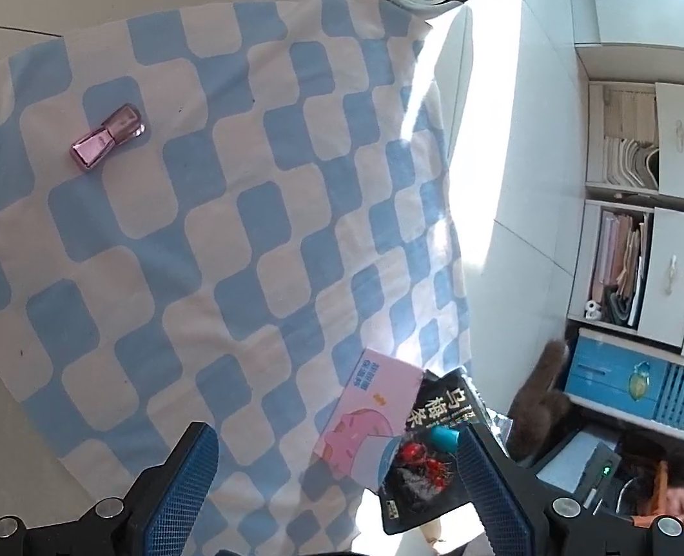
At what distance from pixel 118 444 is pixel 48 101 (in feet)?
0.895

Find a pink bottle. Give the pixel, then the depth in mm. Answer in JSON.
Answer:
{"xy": [109, 136], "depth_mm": 234}

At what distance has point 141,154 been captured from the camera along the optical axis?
0.849ft

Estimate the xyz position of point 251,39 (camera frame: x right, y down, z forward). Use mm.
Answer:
(-78, -214, 300)

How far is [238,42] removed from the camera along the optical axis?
29.3 centimetres

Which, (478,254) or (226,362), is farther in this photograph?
(478,254)

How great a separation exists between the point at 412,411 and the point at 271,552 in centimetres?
25.2

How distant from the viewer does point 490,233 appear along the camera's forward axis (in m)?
0.650

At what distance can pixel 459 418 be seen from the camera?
1.347ft

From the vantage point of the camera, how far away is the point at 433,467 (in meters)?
0.388

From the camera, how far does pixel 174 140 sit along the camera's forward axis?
275mm

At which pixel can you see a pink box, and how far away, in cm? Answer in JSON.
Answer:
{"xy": [371, 421], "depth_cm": 41.3}

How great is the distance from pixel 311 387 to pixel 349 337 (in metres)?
0.071

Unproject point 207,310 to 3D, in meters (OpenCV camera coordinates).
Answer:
(-0.112, 0.026, 0.319)

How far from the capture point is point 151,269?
27.9 centimetres

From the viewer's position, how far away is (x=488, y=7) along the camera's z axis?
58.2 centimetres

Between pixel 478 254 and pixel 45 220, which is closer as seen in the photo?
pixel 45 220

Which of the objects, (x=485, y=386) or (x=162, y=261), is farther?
(x=485, y=386)

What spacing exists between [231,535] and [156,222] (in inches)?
13.11
